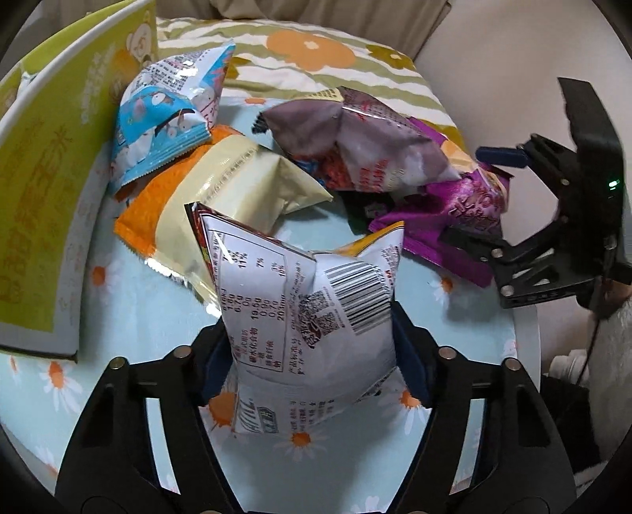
### Which is the far one, the white bag @ column 312, row 316 or the blue bag @ column 170, row 115? Tell me briefly.
The blue bag is deeper.

### Camera distance of the daisy cloth @ column 119, row 316? Tell me briefly.
Its depth is about 129 mm.

### I'd like the distance from the camera to the cream bag @ column 237, row 186. Tell me briefly.
It's 131 mm away.

### Between the spot at pixel column 220, row 259 and the purple bag @ column 466, row 206, which is further from where the shot was taken? Tell me briefly.
The purple bag @ column 466, row 206 is further away.

### quick check: the spot at pixel column 145, row 320 or the spot at pixel column 316, row 265 closer to cam? Tell me briefly.
That's the spot at pixel column 316, row 265.

### Need depth of the spot at pixel column 319, row 371 from the camera. Tell me briefly.
I'd say 85 mm.

### How far off is the spot at pixel column 289, row 429 from whoever took this picture? Tell me briefly.
It's 88 mm away.

### How far is the spot at pixel column 289, row 429 to the white bag @ column 312, row 316? Tell me briefly.
It comes to 59 mm.

